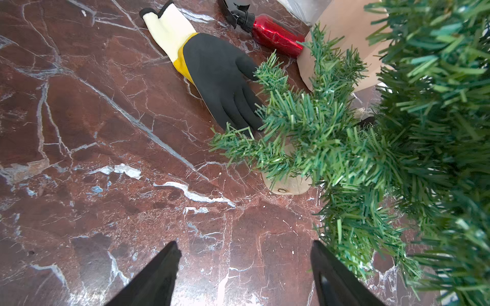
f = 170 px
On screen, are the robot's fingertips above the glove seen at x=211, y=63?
no
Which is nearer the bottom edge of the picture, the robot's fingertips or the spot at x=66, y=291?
the spot at x=66, y=291
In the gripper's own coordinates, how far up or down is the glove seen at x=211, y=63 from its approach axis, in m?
0.083 m up
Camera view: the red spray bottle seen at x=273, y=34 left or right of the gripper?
right
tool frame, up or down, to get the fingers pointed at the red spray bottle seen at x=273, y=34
up
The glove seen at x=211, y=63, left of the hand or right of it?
left
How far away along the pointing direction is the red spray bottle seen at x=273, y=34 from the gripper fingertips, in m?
0.351 m
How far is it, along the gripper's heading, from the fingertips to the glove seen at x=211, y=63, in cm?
24.7 cm
